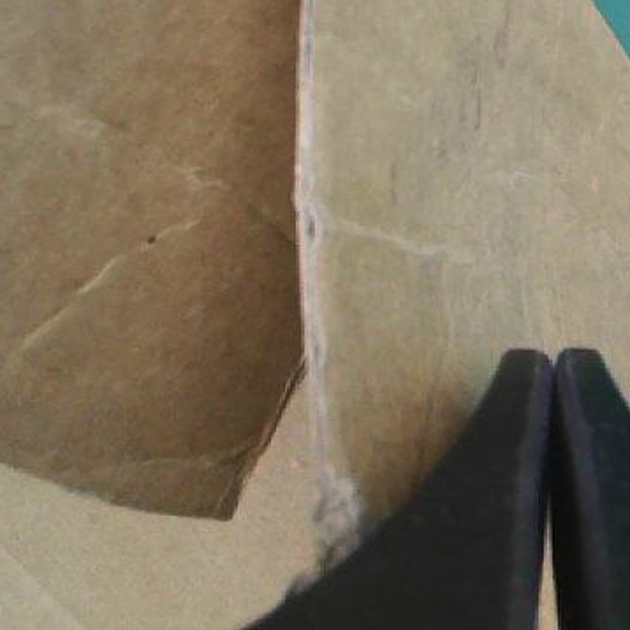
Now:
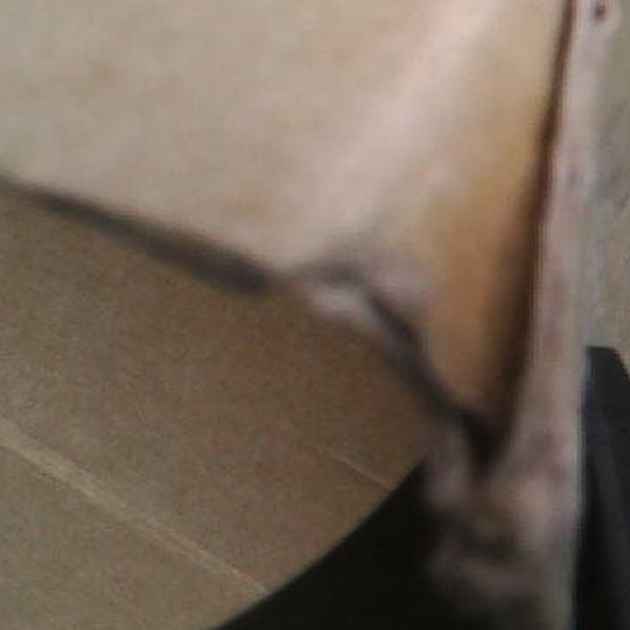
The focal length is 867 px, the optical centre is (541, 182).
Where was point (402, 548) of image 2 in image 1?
on the gripper
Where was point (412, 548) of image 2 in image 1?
on the gripper
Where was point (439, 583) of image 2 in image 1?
on the gripper
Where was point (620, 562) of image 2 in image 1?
on the gripper
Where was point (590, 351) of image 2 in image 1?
on the gripper
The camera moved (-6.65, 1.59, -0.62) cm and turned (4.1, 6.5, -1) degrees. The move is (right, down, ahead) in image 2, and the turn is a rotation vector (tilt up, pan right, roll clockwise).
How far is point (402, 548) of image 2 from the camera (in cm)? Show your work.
Match in image 1: it moves with the camera, so can't triangulate
Estimated depth ≈ 7.2 cm
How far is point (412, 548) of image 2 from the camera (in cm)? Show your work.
Match in image 1: it moves with the camera, so can't triangulate
Estimated depth ≈ 7.2 cm
